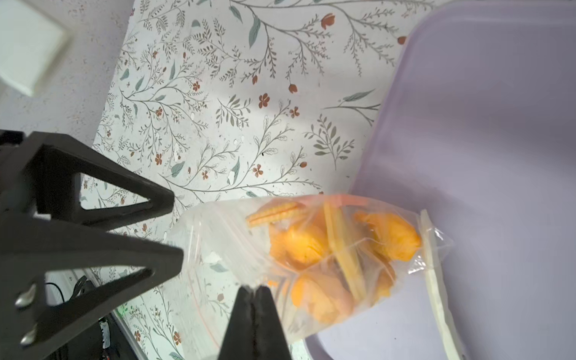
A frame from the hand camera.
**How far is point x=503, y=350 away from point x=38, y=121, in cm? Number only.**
73.7

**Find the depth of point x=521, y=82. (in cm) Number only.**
20.1

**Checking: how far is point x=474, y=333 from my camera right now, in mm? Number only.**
206

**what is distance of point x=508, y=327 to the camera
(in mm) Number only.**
199

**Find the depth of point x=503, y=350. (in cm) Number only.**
20.0

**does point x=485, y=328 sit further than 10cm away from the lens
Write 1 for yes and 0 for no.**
1

